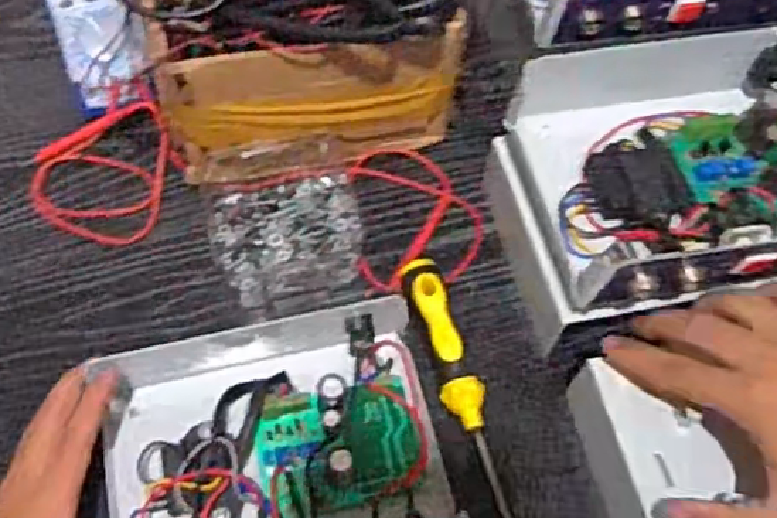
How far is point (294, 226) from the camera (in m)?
0.575
